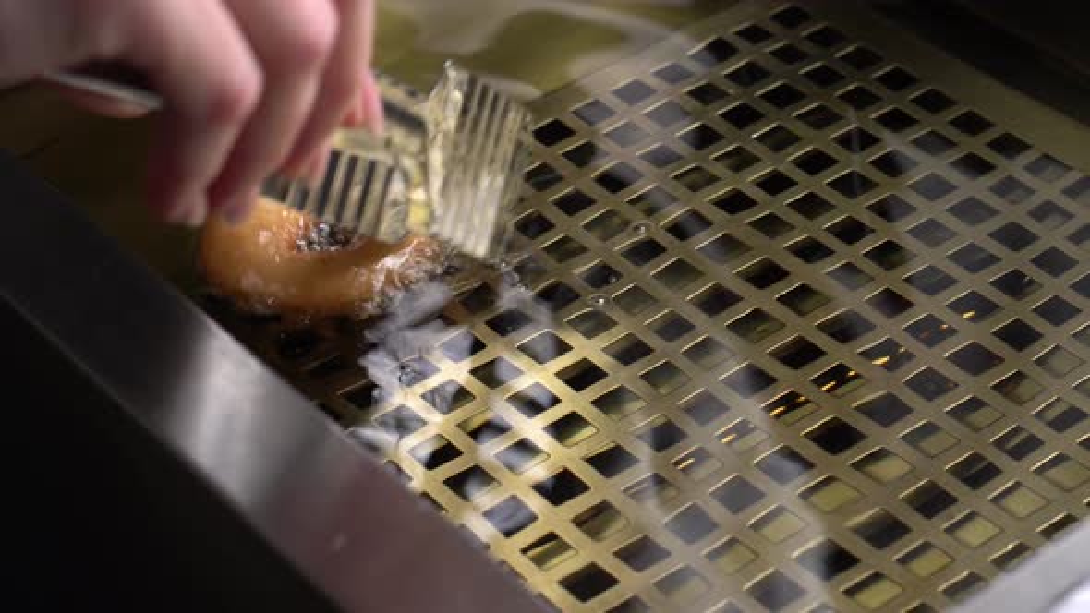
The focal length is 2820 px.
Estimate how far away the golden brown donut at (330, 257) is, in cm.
99.3
